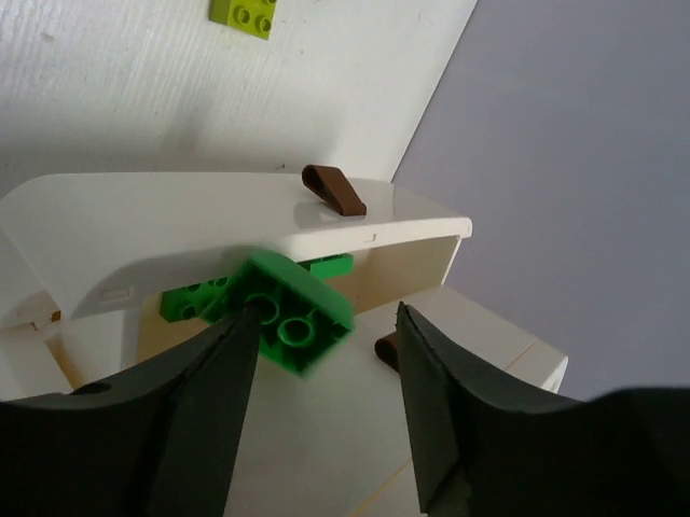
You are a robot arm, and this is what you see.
Camera distance of pixel (583, 297) in m?
Answer: 0.380 m
If I'm looking through this camera, how far away is the dark green brick seen at (293, 313) in m?
Answer: 0.146 m
I'd like to know which is nearer the camera: pixel (467, 329) or pixel (23, 25).
Answer: Pixel (23, 25)
How far is pixel (153, 333) from me, looking through this camera in m?
Answer: 0.215 m
For this image, determine the depth of pixel (281, 93). Measure in m.
Answer: 0.317 m
Determine whether pixel (615, 475) is positioned farther from the camera than pixel (84, 25). Yes or no?
Answer: No
From pixel (84, 25), how far is the dark green brick seen at (293, 313) in m?
Answer: 0.189 m
